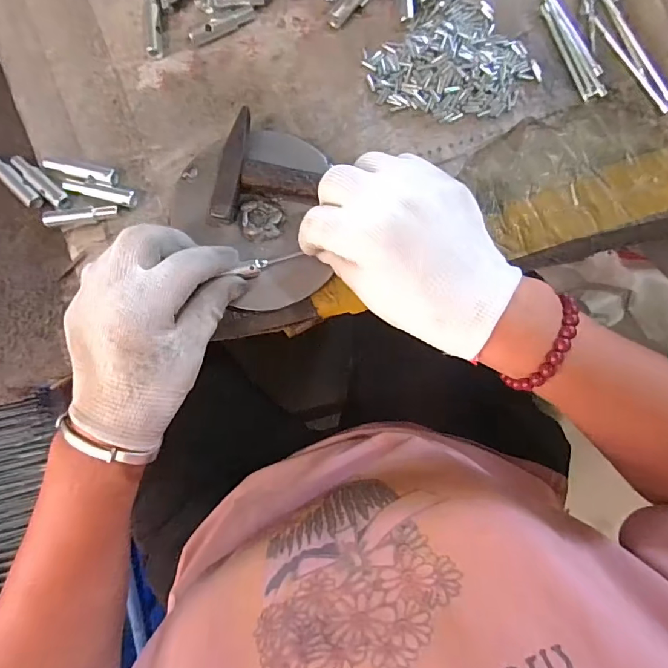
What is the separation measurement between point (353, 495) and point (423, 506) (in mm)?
53

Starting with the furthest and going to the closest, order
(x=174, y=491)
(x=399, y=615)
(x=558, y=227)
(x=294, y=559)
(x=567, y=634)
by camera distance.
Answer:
1. (x=174, y=491)
2. (x=558, y=227)
3. (x=294, y=559)
4. (x=399, y=615)
5. (x=567, y=634)

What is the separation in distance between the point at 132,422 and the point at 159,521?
22.6cm

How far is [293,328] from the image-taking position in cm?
33.3

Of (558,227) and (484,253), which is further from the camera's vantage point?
(558,227)

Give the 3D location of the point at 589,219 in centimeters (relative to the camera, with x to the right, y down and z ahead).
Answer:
(18.9, -8.5, 32.7)

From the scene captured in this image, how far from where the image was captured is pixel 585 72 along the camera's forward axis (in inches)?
13.13

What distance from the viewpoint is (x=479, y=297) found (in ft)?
0.77

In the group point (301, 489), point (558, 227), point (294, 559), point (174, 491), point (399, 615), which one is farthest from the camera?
point (174, 491)

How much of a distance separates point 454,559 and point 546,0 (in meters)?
0.40

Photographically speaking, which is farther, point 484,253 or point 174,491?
point 174,491

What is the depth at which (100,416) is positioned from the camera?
0.26 meters

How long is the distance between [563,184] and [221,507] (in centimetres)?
39.7

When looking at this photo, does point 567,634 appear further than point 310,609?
No

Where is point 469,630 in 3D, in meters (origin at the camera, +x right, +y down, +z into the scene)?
(0.063, 0.138, 0.211)

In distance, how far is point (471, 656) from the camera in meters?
0.20

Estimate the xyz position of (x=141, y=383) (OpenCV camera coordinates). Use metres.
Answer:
(-0.112, 0.028, 0.259)

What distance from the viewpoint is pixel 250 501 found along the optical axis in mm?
403

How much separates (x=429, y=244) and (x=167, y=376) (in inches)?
6.63

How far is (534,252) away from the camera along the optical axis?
327 millimetres

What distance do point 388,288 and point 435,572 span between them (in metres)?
0.15

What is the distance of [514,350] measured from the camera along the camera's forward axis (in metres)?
0.24

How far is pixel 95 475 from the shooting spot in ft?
0.88
